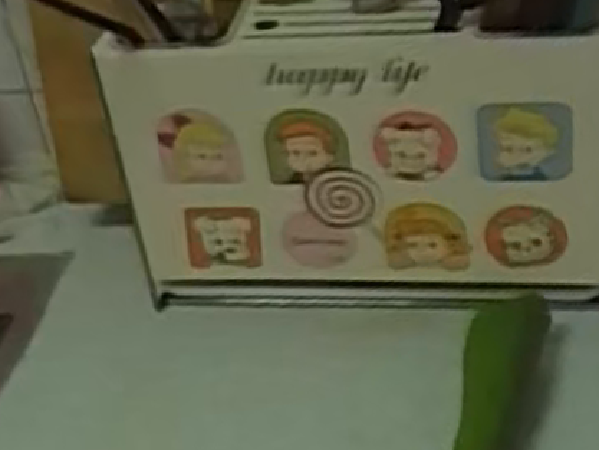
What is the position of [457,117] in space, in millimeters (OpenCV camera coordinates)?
(104, -71, 728)

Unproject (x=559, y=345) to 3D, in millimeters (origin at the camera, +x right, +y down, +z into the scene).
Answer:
(186, 86, 797)

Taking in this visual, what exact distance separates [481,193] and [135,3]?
0.264m

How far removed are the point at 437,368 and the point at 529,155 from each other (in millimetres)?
168

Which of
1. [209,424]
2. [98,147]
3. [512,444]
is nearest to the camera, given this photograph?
[512,444]

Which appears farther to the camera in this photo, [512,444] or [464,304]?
[464,304]

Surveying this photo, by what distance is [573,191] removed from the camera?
29.48 inches

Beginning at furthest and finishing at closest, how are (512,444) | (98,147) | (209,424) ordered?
(98,147) > (209,424) > (512,444)

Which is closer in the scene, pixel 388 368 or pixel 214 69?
pixel 214 69

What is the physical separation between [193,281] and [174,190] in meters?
0.090

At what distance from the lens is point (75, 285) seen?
93.9 cm

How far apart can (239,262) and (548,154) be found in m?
0.246

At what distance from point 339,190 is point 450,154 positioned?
3.37 inches

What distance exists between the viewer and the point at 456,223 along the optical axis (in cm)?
78.6

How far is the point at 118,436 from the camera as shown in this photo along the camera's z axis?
0.806m

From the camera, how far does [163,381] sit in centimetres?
84.4

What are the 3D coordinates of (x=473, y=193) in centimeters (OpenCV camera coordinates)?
(12.0, -2.2, 76.5)

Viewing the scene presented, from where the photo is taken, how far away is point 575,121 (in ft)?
2.348

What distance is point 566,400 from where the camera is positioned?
754 mm

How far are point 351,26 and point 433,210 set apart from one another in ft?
0.461

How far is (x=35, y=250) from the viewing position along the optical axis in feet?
3.230

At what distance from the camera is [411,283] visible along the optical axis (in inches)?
32.72
